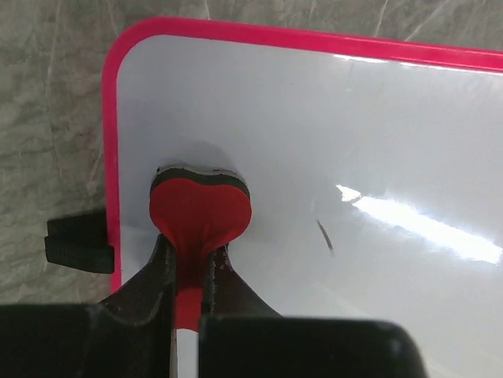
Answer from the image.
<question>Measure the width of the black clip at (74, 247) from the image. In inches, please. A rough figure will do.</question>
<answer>1 in</answer>
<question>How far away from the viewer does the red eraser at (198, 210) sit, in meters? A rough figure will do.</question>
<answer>0.12 m</answer>
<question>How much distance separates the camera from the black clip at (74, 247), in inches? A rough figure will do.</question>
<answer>6 in</answer>
